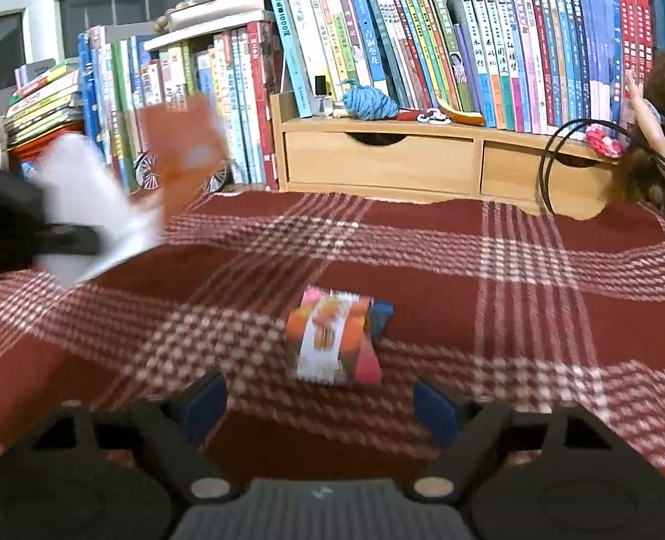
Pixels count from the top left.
[request] What's the camera's distance to the colourful snack wrapper at pixel (x=336, y=341) (m)? Roughly is fine. Tell me briefly.
[reply] Estimated at 0.19 m.
[request] Depth estimate for pixel (x=583, y=285), please. [m] Roughly is fine. Tell me briefly.
[reply] Estimated at 0.26 m.
[request] Could you figure out which of pixel (x=84, y=42) and the counter at pixel (x=508, y=287) is farther away? Answer in a sentence.
[reply] It would be pixel (x=84, y=42).
